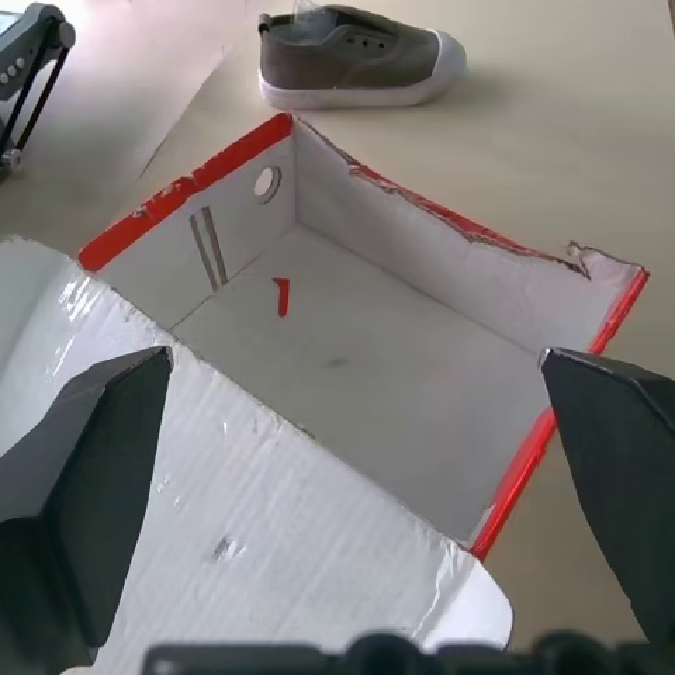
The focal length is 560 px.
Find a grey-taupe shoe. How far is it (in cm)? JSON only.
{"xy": [329, 56], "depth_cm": 40.7}
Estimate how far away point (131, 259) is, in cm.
26.1
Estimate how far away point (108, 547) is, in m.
0.075
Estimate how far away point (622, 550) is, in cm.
8.0
